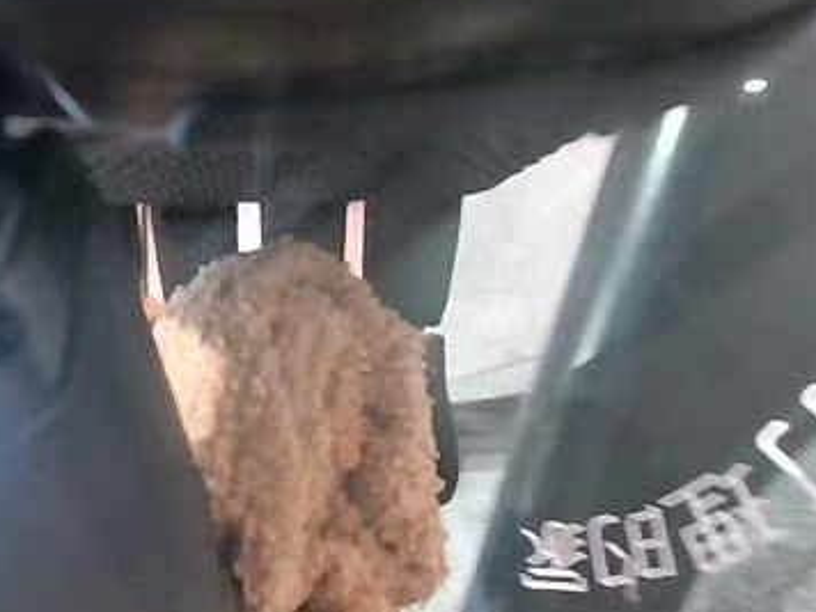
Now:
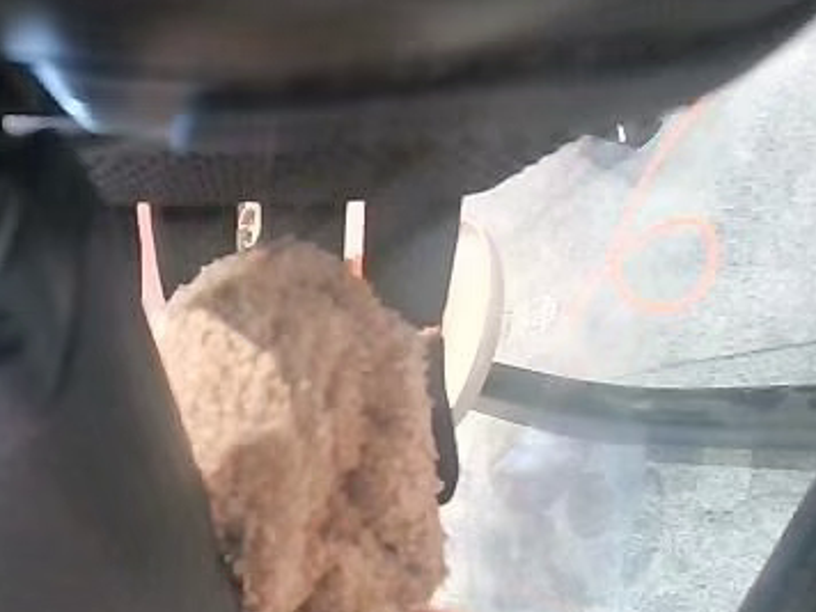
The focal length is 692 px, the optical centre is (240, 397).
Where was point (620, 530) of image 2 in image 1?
hidden
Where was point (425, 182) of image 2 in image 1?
on the gripper
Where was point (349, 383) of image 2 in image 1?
moved
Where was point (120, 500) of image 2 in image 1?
on the gripper
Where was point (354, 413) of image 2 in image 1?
moved
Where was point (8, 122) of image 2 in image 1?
on the gripper
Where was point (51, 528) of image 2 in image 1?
on the gripper
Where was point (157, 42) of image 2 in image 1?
on the gripper
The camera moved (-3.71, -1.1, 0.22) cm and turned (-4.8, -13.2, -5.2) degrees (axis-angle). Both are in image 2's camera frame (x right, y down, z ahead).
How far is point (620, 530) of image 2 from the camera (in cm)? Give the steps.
Match in image 1: hidden, so can't triangulate
Estimated depth ≈ 64.4 cm
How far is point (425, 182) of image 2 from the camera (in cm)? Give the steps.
Match in image 1: it moves with the camera, so can't triangulate
Estimated depth ≈ 7.3 cm
